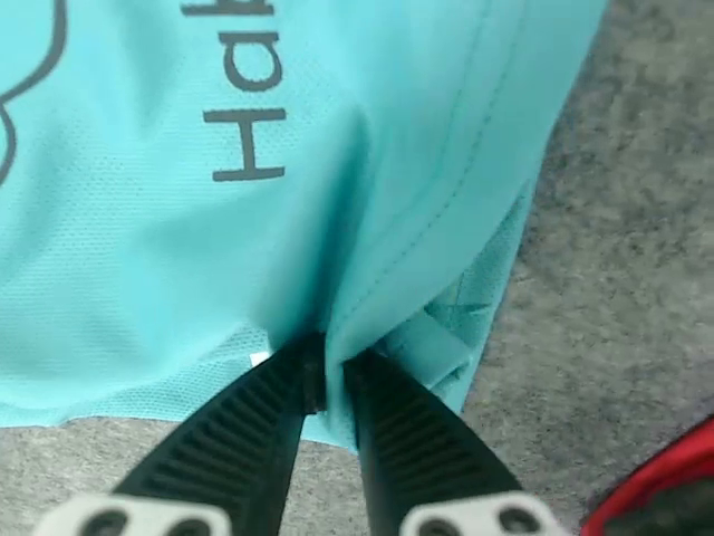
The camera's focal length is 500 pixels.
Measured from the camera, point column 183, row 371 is 147 mm away.
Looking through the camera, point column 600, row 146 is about 120 mm away.
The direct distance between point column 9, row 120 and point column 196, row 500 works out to 89 mm.
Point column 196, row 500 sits 78 mm from the camera.
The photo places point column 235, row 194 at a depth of 117 mm.
